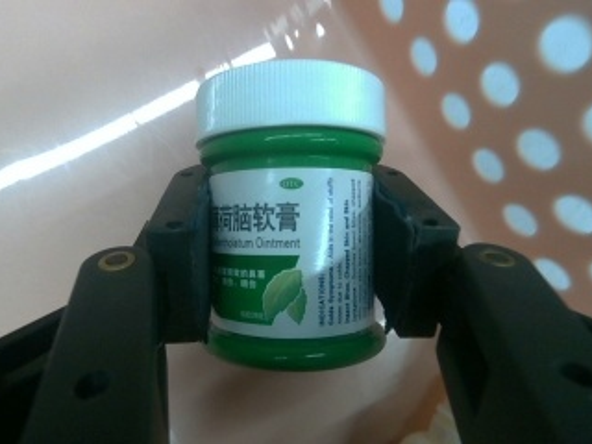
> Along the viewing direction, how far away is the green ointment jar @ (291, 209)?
roughly 7.8 cm
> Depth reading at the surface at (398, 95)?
roughly 11.4 cm
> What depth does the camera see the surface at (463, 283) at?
roughly 7.2 cm
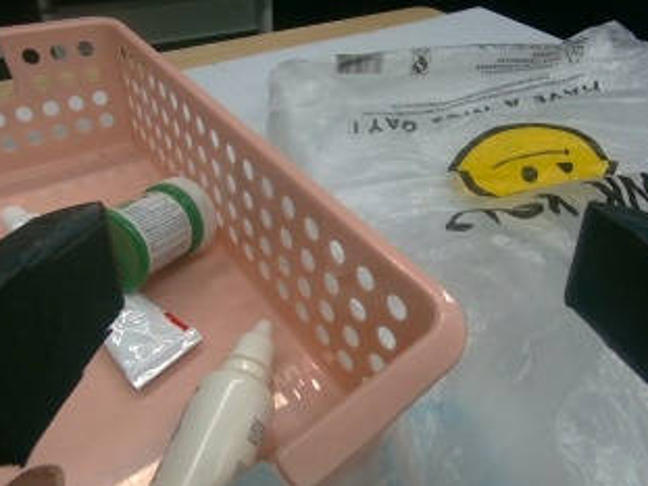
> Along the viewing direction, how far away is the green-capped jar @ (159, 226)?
roughly 20.3 cm
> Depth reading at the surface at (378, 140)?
roughly 34.1 cm
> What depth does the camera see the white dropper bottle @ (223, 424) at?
roughly 15.1 cm
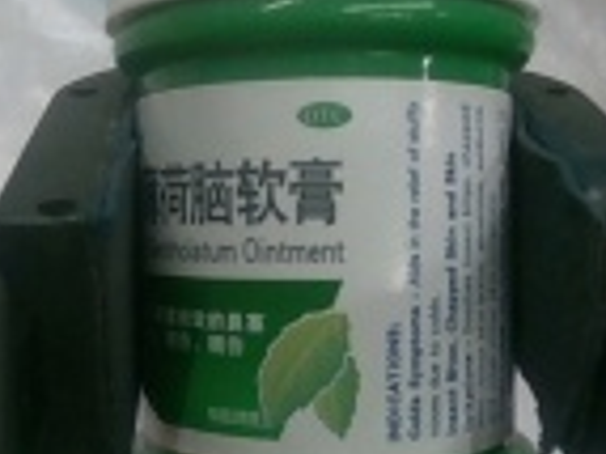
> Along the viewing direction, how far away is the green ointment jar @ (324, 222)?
roughly 8.6 cm
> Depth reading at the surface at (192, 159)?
roughly 9.0 cm
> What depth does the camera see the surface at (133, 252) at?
roughly 9.2 cm
